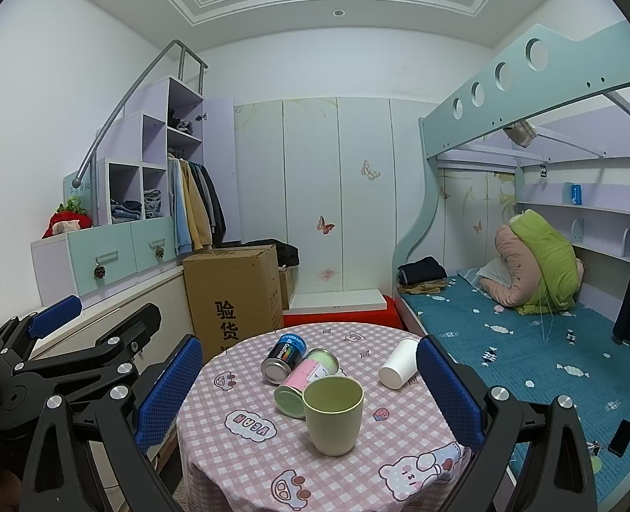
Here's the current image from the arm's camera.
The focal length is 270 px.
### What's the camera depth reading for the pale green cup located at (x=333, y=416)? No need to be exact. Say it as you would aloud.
Two hundred seventy-five millimetres.

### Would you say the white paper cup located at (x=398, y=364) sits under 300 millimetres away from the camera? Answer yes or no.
No.

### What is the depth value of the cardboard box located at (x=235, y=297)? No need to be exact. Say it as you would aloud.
One thousand two hundred eighty-two millimetres.

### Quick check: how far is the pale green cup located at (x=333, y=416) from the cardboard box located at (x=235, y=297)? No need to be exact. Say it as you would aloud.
One thousand ninety-one millimetres.

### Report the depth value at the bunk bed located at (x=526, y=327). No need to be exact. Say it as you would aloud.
One thousand twenty-five millimetres.

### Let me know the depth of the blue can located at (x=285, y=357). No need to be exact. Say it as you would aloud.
Four hundred eighty-six millimetres.

